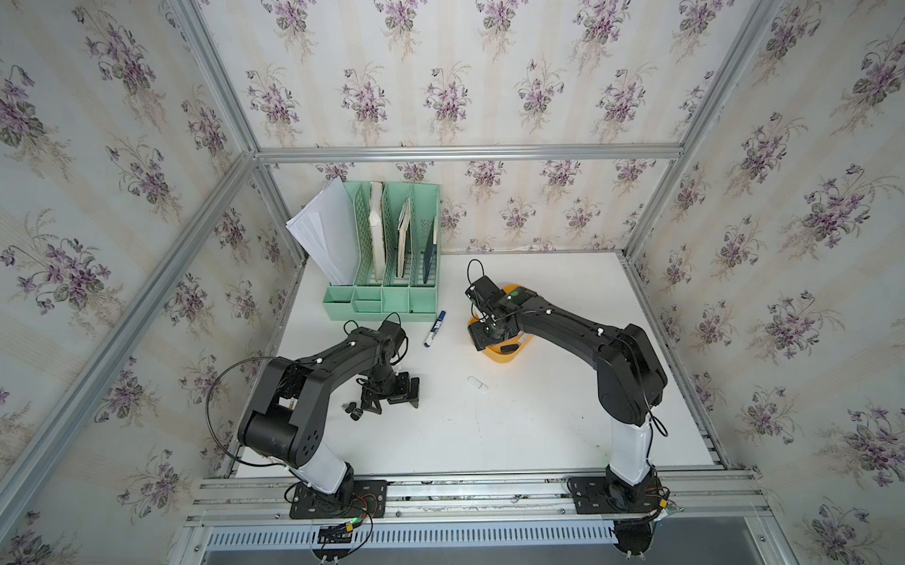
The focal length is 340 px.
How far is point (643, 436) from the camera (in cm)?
56.5
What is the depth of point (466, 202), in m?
1.124
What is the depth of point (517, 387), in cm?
91.9
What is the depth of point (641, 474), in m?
0.626
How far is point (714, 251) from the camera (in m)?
0.899
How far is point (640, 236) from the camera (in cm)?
120.3
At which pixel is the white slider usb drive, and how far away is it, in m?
(451, 421), 0.859 m
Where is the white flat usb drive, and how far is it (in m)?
(515, 384), 0.923 m
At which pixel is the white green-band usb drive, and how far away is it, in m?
(481, 374), 0.930 m
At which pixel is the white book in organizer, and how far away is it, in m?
(377, 215), 0.945 m
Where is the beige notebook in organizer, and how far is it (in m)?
(405, 217), 1.030 m
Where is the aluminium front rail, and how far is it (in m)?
(723, 494), 0.769 m
